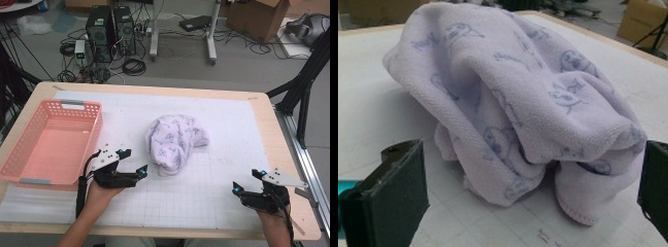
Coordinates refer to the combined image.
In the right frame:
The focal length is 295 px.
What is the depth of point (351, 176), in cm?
18.5
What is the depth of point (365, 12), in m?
2.07
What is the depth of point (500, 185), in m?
0.17
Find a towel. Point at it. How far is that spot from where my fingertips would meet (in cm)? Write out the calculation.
Where the fingertips would meet: pixel (529, 162), depth: about 11.4 cm
Towel: pixel (522, 103), depth: about 14.6 cm
Forward = object depth - fingertip depth = 14.6 - 11.4 = 3.2 cm
Right of the fingertips: about -0.1 cm
Down from the fingertips: about -2.7 cm
Straight-line distance = sqrt(forward^2 + right^2 + down^2) = sqrt(3.2^2 + (-0.1)^2 + (-2.7)^2) = 4.2 cm
